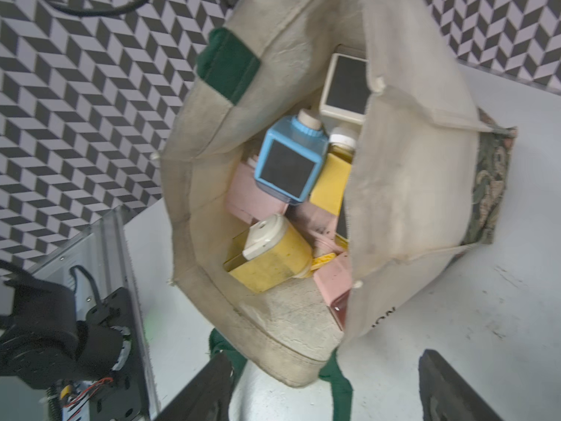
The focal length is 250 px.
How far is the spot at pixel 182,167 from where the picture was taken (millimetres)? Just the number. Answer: 237
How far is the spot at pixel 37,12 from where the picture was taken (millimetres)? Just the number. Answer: 408
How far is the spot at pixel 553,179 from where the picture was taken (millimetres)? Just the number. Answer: 298
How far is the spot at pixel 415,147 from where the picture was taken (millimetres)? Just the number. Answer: 175
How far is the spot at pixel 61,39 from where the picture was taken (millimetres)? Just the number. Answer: 430
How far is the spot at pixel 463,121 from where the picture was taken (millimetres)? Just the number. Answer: 183
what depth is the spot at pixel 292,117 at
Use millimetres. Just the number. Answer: 268
